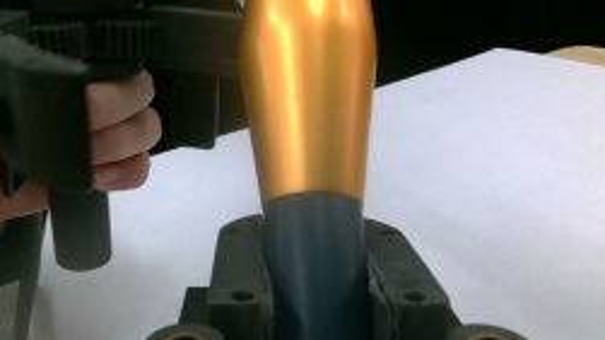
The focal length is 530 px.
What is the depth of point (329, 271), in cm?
7.4
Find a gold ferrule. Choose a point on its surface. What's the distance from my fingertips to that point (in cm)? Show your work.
Where the fingertips would meet: pixel (301, 258), depth ≈ 11.2 cm
Gold ferrule: pixel (307, 49), depth ≈ 7.6 cm
Forward = object depth − fingertip depth = 7.6 − 11.2 = -3.6 cm
Right of the fingertips ≈ -0.2 cm
Down from the fingertips ≈ -3.3 cm
Straight-line distance = √(forward² + right² + down²) = √((-3.6)² + (-0.2)² + (-3.3)²) = 4.9 cm
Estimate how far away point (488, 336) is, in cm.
6.6
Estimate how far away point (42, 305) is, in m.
0.329
